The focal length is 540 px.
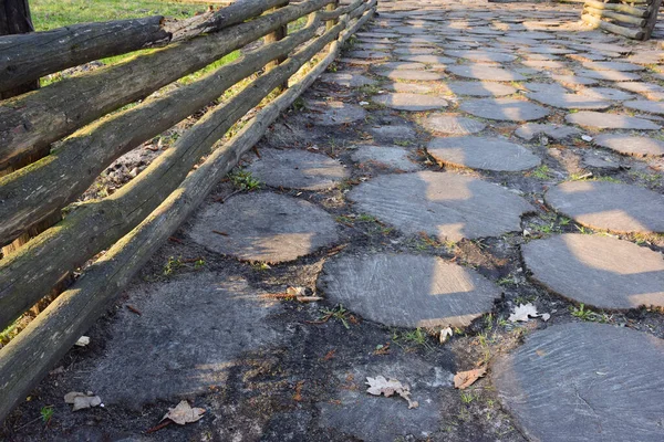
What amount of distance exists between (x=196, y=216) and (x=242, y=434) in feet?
4.47

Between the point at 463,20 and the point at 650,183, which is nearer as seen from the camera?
the point at 650,183

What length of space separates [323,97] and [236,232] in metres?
2.69

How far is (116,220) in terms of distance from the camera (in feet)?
6.06

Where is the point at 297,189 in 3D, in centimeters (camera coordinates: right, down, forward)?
(-19, -18, 298)

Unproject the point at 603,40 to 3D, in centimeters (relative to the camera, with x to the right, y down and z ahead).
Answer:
(439, -292, 866)

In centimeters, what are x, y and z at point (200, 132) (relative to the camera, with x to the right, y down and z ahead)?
(-67, -46, 274)

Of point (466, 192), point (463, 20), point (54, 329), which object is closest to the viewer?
point (54, 329)

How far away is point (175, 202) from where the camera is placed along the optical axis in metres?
2.32

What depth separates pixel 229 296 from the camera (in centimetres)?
203

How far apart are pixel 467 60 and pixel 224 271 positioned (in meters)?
5.49

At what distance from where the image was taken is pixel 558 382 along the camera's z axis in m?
1.64

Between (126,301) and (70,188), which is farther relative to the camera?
(126,301)

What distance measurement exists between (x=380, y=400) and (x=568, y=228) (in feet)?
5.10

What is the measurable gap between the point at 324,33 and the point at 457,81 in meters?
1.55

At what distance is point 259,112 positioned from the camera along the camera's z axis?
367 cm

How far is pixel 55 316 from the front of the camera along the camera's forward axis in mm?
1518

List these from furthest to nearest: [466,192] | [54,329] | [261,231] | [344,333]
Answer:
[466,192] > [261,231] > [344,333] > [54,329]

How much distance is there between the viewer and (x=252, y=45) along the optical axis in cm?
797

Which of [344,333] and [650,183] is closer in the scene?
[344,333]

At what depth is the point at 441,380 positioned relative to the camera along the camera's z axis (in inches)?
66.2

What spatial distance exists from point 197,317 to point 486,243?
1.35 metres

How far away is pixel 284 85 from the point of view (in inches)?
179
